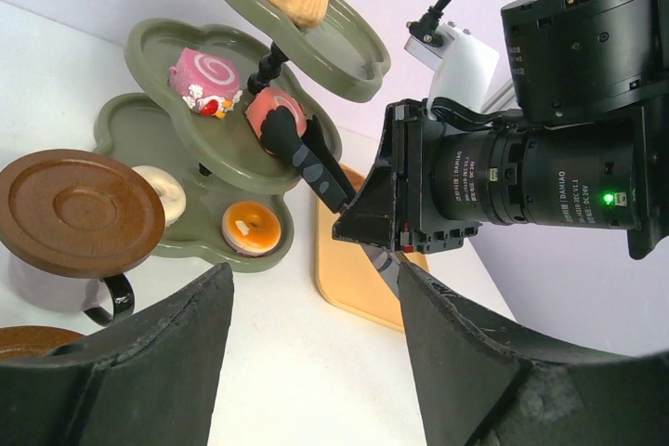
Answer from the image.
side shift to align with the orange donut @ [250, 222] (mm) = 78 to the left
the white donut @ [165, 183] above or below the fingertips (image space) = above
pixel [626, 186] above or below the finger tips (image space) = above
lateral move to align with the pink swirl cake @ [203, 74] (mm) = 100 to the left
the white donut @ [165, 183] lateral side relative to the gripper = left
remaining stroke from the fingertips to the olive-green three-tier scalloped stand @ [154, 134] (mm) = 322
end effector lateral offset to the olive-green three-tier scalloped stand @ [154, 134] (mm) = 203 to the left
